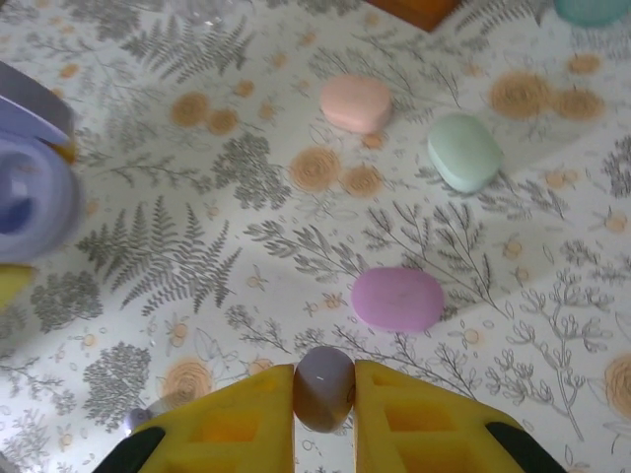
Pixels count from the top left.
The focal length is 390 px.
- the purple earbud at 324,392/pixel 595,38 farther from lens: Pixel 595,38.
- distance camera to pixel 105,290: 0.321 meters.
- more distant: pixel 334,108 or pixel 78,195: Pixel 334,108.
- range delta pixel 24,317 minus pixel 124,418: 0.048 meters.
